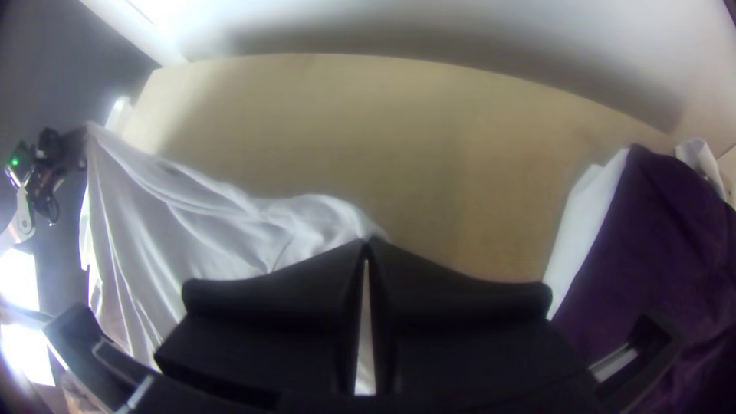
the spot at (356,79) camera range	9.7 inches
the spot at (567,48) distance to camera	11.7 inches
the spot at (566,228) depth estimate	5.7 inches
